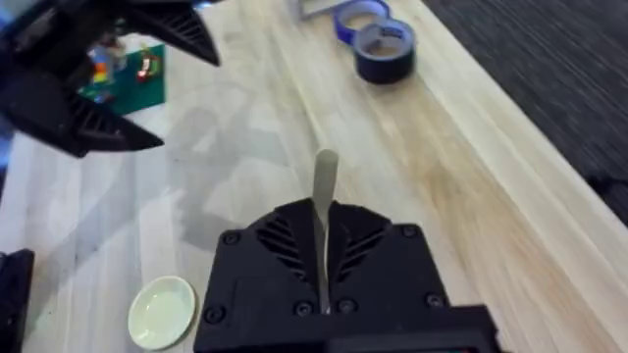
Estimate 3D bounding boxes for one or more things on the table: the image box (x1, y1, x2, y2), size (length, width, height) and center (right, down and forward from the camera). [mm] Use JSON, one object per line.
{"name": "black tape roll", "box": [353, 19, 415, 84], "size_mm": [97, 87, 50], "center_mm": [108, -190, 549]}

